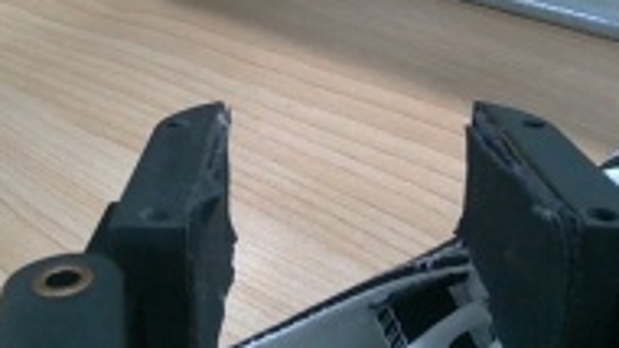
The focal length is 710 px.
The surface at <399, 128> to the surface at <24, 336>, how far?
approximately 21.6 centimeters
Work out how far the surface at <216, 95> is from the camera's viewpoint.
approximately 29.5 centimeters
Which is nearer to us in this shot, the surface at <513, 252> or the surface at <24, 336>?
the surface at <24, 336>
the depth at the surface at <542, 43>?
approximately 28.8 centimeters
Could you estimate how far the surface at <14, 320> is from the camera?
approximately 6.3 centimeters
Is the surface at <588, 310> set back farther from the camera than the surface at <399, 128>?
no
